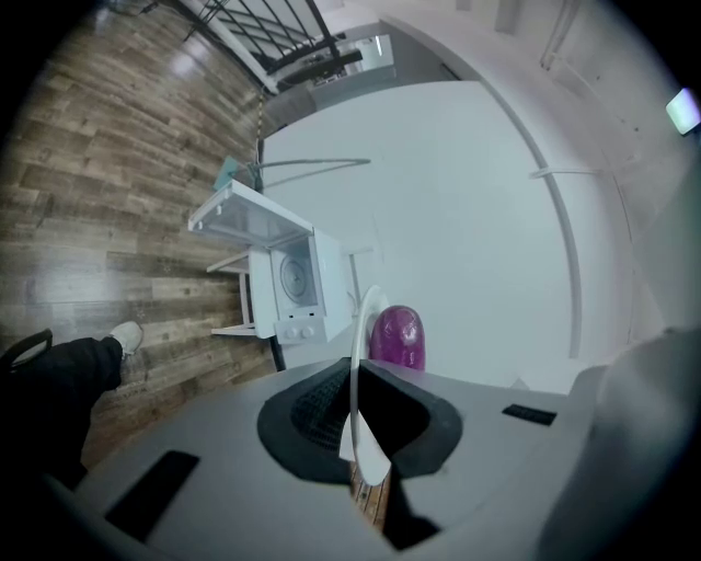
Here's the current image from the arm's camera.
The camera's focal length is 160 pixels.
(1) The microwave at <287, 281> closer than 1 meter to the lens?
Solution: Yes.
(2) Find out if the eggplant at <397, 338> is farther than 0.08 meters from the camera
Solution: Yes.
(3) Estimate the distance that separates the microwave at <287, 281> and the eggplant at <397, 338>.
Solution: Around 0.682 meters.
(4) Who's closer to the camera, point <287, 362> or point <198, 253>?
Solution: Point <198, 253>.
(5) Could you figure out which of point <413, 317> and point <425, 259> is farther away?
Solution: Point <425, 259>.
